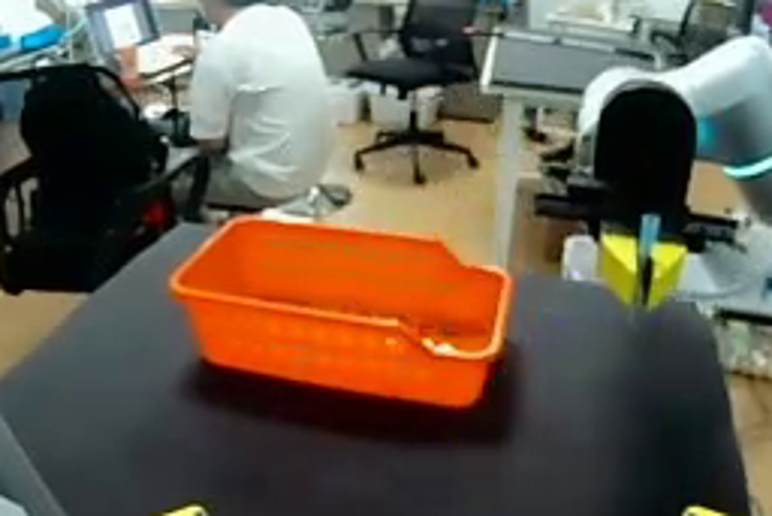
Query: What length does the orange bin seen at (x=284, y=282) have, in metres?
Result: 0.322 metres
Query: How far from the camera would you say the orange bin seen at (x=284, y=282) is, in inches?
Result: 25.8 inches
